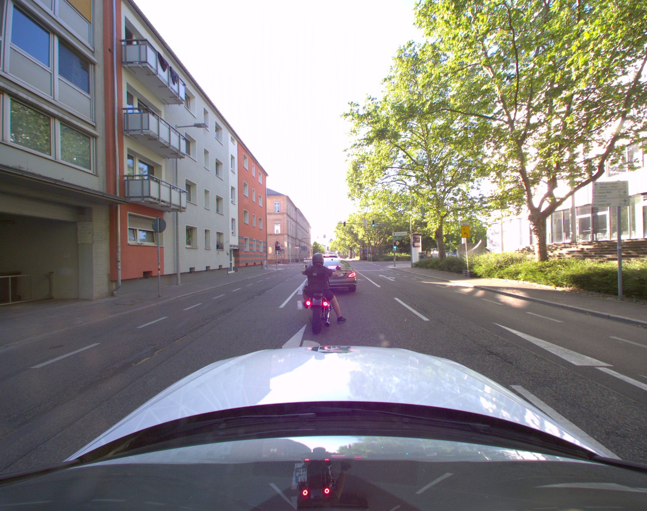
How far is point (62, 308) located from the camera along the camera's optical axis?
7555mm

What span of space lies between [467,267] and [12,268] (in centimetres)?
2191

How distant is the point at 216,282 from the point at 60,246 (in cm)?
681

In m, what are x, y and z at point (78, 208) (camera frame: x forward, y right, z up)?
(8.89, -9.18, 1.67)

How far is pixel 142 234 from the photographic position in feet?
37.5

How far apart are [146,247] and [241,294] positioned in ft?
17.1

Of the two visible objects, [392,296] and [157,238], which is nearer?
[392,296]

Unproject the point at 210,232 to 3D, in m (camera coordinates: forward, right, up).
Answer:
(17.13, -8.29, 1.49)

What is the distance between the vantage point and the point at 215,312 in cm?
711

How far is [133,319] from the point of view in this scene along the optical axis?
6527mm

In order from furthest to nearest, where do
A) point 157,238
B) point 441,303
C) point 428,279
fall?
point 428,279 > point 157,238 > point 441,303

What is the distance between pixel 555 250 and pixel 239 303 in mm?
22087

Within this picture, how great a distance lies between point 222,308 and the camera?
24.9ft

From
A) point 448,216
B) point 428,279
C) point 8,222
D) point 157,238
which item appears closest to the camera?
point 8,222

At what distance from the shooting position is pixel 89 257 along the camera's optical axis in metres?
8.90

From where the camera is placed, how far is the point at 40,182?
6537 mm

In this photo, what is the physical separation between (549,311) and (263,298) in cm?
885

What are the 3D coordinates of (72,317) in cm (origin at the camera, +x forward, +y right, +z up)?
(669, -707, -172)

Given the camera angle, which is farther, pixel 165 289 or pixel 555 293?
pixel 165 289

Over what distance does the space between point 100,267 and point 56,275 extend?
5.20 feet

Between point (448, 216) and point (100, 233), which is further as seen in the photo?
point (448, 216)

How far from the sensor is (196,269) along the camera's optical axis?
1519 centimetres

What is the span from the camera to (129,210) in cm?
1027
